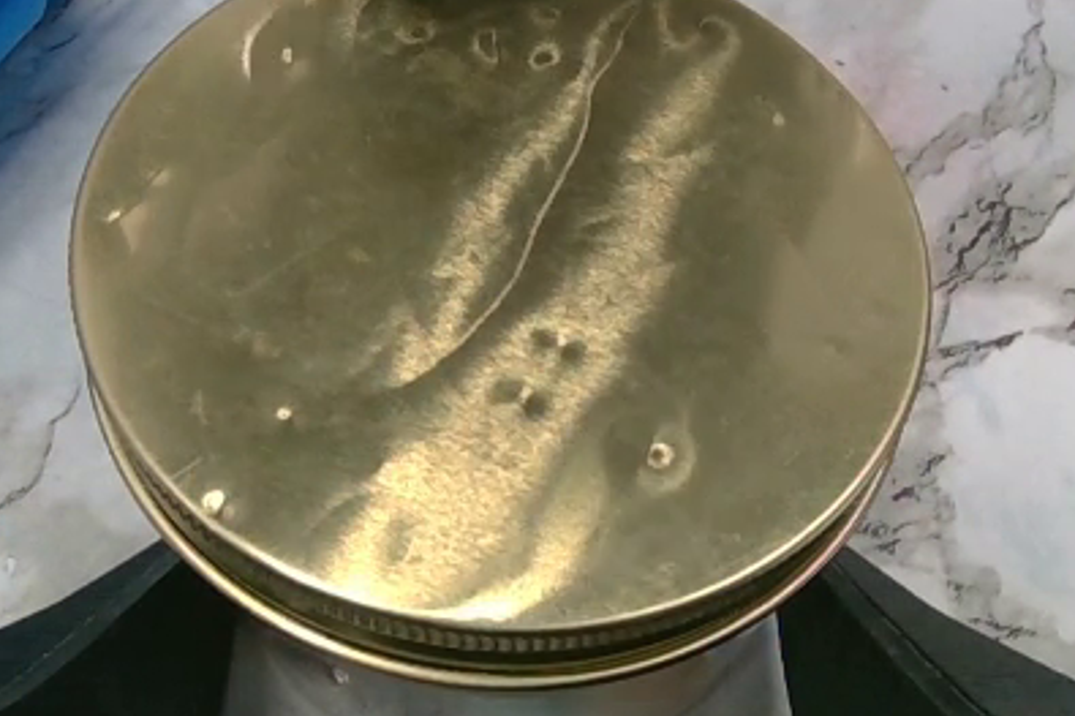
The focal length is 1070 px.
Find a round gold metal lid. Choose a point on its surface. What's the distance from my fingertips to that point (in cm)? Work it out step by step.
Where the fingertips would meet: pixel (504, 549), depth ~ 14.9 cm
Round gold metal lid: pixel (504, 289), depth ~ 9.8 cm
Forward = object depth - fingertip depth = 9.8 - 14.9 = -5.1 cm
Right of the fingertips ~ 0.2 cm
Down from the fingertips ~ -3.0 cm
Straight-line distance = sqrt(forward**2 + right**2 + down**2) = sqrt((-5.1)**2 + 0.2**2 + (-3.0)**2) = 5.9 cm
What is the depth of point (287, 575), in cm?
8.4
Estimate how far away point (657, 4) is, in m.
0.12
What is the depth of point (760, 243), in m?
0.10
